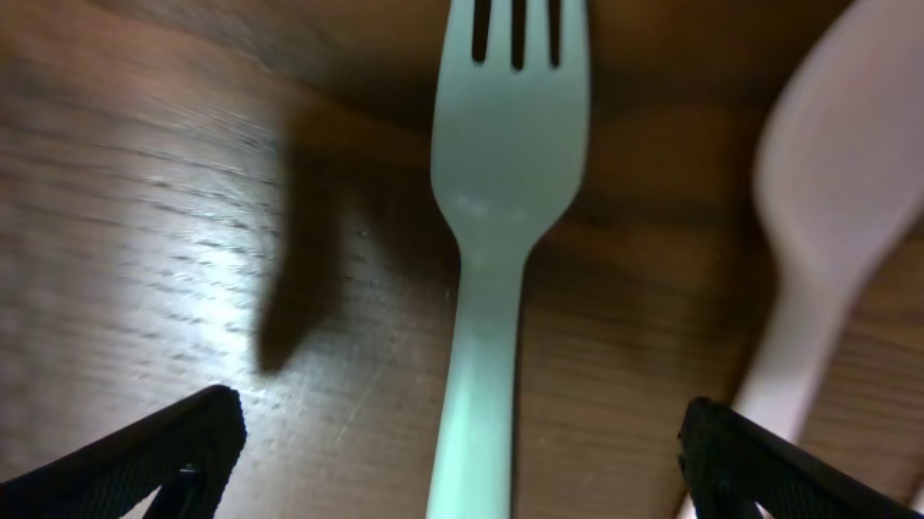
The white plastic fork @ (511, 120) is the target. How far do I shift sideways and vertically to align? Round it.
Move 0.01 meters to the right and 0.06 meters up to align with the white plastic fork @ (511, 120).

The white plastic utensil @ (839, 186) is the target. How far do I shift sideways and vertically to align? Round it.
Move 0.08 meters to the right and 0.04 meters up to align with the white plastic utensil @ (839, 186).

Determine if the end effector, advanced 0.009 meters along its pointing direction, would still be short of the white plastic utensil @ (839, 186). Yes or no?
yes

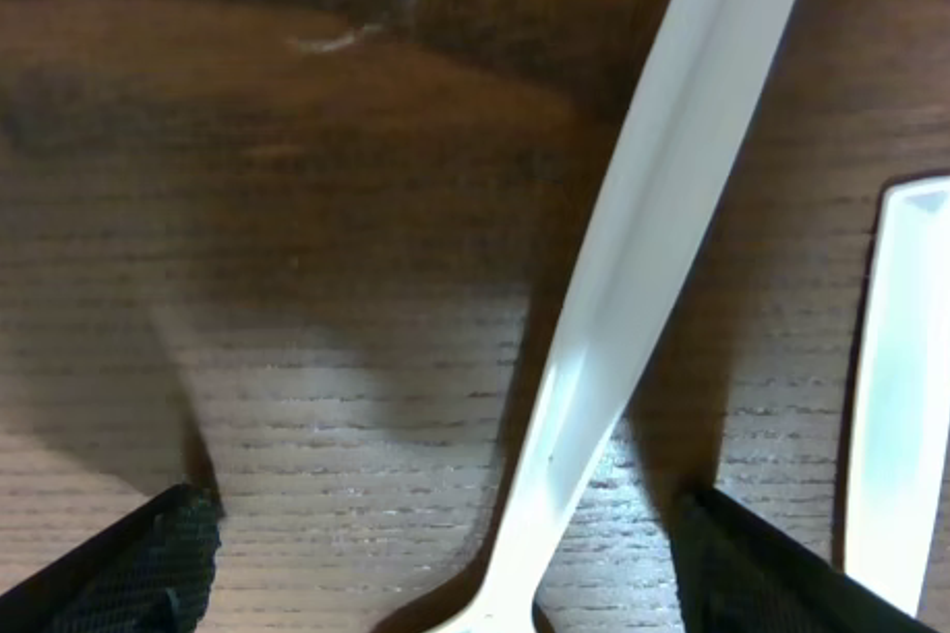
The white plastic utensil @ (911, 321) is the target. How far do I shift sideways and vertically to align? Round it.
Move 0.06 meters to the right and 0.03 meters up to align with the white plastic utensil @ (911, 321).

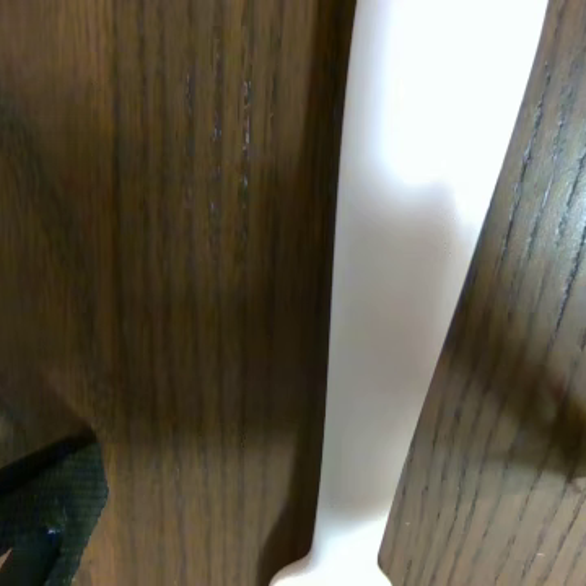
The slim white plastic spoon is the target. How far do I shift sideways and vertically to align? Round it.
Move 0.01 meters to the right and 0.07 meters up to align with the slim white plastic spoon.

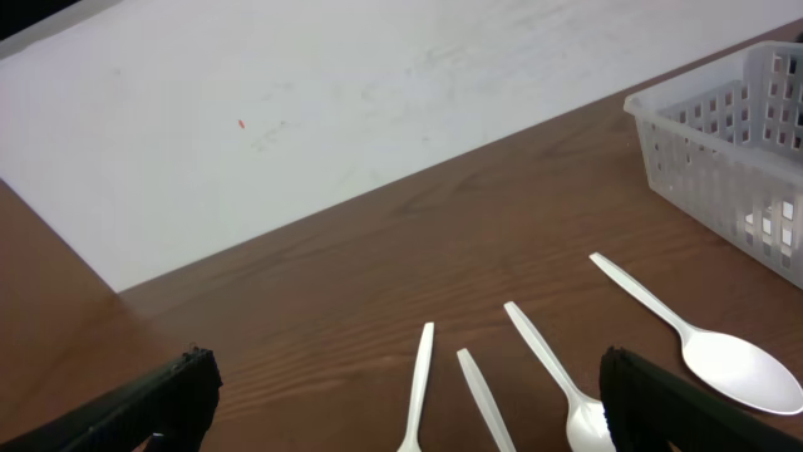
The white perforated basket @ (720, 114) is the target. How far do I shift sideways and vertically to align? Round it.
Move 0.28 meters to the right and 0.01 meters up to align with the white perforated basket.

